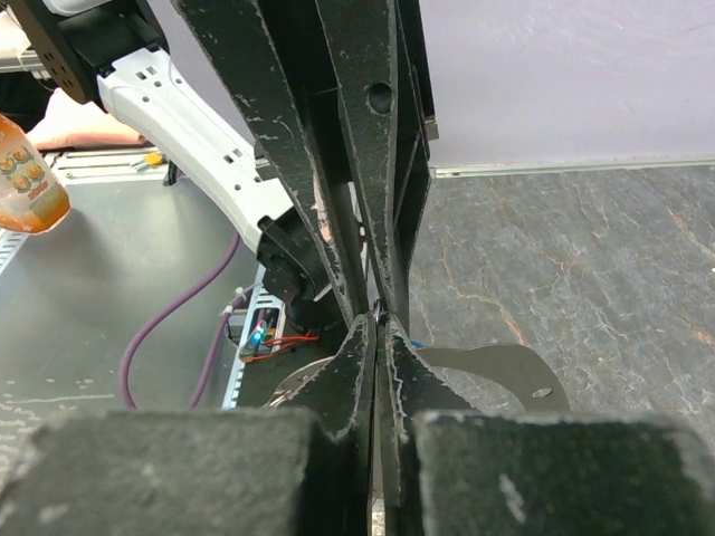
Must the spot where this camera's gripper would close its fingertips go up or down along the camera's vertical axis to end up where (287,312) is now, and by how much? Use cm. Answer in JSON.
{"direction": "down", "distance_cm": 2.7}

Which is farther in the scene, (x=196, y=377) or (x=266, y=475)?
(x=196, y=377)

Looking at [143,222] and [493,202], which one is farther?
[143,222]

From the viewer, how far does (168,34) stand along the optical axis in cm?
63.6

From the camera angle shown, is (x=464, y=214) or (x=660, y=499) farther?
(x=464, y=214)

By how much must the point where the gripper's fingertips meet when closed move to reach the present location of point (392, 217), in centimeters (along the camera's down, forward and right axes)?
(-3.4, 0.9, 0.5)

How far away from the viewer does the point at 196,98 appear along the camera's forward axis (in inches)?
16.76

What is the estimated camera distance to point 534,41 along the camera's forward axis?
59.3cm

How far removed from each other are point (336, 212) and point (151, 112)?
1.048ft

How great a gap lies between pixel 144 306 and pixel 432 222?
352mm

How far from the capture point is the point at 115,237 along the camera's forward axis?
2.132ft

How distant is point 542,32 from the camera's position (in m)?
0.583

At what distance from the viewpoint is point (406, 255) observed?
7.32 inches

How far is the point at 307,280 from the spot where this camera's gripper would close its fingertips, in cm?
26.4

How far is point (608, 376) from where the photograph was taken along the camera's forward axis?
0.433 metres

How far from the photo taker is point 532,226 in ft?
1.878

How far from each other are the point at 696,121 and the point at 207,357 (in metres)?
0.713

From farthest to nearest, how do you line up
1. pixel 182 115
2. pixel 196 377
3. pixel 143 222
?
pixel 143 222 > pixel 196 377 > pixel 182 115

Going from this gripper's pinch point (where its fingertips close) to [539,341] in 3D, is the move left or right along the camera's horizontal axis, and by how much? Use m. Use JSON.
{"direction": "right", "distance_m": 0.174}

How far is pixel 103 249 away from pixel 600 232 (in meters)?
0.617

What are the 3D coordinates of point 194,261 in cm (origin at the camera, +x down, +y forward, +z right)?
(-0.7, 60.0, -19.7)

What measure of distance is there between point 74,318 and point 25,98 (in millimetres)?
872

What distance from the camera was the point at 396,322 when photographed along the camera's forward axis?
0.135 meters

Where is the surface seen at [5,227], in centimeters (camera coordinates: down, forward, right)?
(-5.4, 65.6, -46.3)

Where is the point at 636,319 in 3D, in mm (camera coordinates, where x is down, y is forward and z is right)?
(52, 469, 281)

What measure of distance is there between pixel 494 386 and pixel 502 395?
0.43 inches

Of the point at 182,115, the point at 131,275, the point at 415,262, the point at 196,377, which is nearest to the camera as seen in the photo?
the point at 182,115
